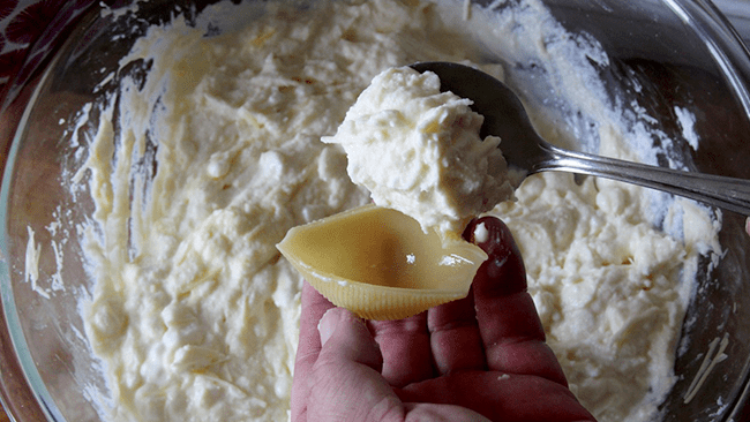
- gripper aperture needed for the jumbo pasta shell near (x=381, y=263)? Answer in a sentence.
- For the jumbo pasta shell near (x=381, y=263), the width is 3.5 cm.
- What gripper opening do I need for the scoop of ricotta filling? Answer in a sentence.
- Width-wise, the scoop of ricotta filling comes in at 4.1 cm.
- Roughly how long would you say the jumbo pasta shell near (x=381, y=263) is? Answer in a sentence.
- In the real world, the longest dimension of the jumbo pasta shell near (x=381, y=263) is about 6.3 cm.
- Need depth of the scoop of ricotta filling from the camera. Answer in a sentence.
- Along the camera's viewing axis, the scoop of ricotta filling is 22.6 cm out.
